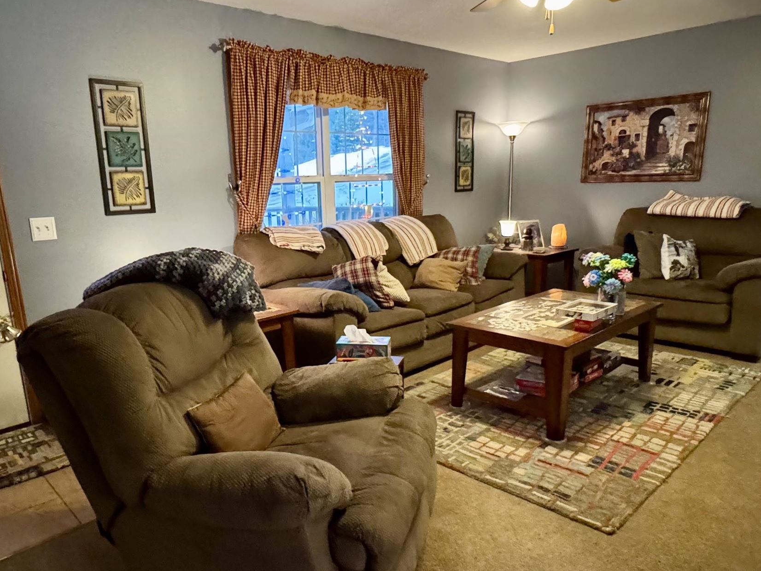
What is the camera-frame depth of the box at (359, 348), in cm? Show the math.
Edge pixels: (335, 348), (389, 348)
Physical size across the line of sight ~ 24.1 cm
Apparent size = 389 - 335 = 54 px
Focal length ~ 570 px
Distance from the camera = focal length * physical size / apparent size = 570 * 24.1 / 54 = 254.4 cm
